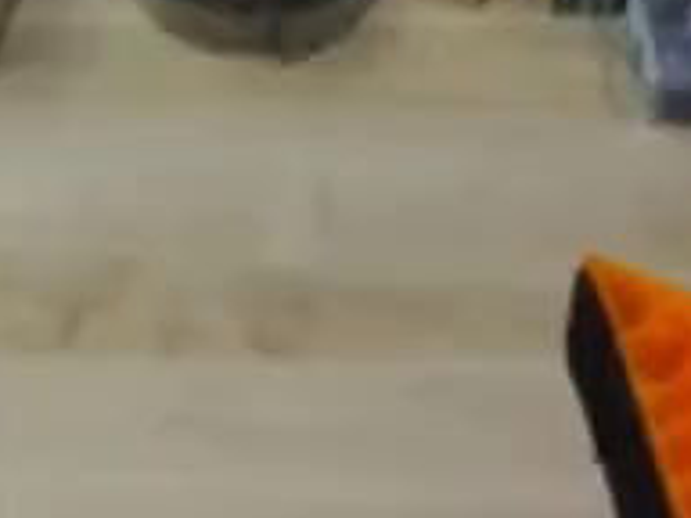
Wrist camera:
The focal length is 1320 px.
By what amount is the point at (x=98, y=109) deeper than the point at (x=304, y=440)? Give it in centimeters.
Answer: 9.9
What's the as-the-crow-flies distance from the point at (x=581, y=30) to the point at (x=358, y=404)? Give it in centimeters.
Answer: 22.2
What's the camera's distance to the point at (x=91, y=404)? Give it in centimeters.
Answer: 45.8
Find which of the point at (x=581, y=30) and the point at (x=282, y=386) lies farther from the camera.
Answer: point at (x=581, y=30)
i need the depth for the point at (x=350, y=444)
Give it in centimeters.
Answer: 45.3
